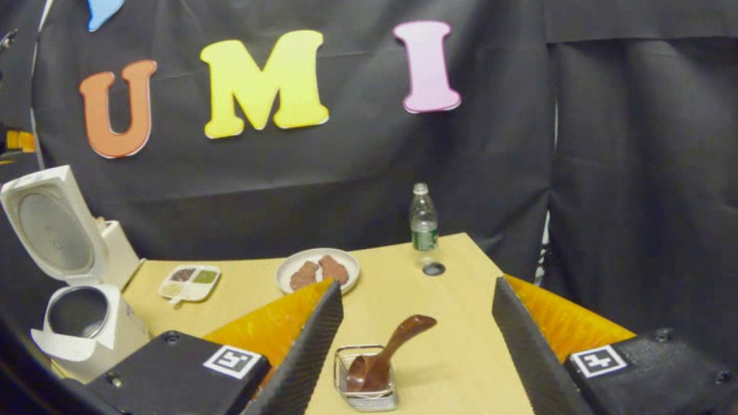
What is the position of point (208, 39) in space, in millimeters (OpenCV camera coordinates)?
(-493, -515, 682)

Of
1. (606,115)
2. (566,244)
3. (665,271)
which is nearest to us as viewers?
(665,271)

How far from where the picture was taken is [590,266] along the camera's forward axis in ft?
2.644

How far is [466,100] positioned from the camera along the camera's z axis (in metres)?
0.844

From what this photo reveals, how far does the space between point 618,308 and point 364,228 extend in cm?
85.9

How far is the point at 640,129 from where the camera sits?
1.828ft

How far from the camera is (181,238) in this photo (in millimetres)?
840

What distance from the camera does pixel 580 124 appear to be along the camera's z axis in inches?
30.08

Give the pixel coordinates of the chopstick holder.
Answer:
(373, 403)

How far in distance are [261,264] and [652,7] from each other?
1.322 m

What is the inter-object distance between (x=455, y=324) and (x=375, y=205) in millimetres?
482

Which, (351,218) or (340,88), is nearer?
(340,88)

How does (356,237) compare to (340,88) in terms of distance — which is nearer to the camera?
(340,88)

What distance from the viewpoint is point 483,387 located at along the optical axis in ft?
1.195

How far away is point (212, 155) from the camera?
795 mm

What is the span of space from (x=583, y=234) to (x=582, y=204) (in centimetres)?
11.4

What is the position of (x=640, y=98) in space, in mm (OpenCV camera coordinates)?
(703, -295, 527)

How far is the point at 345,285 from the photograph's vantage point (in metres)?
0.663
